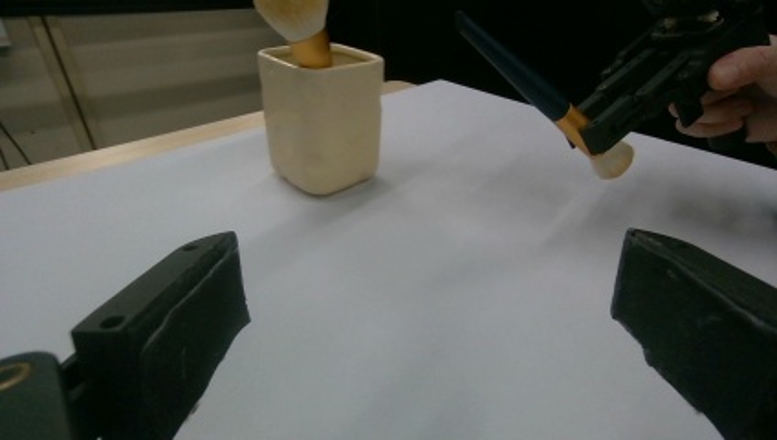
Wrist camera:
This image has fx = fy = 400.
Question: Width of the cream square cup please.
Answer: Looks like 9.5 centimeters.

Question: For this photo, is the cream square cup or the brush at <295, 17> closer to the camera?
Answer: The brush is the nearer one.

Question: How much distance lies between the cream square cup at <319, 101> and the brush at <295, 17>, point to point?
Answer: My estimate is 6.2 centimeters.

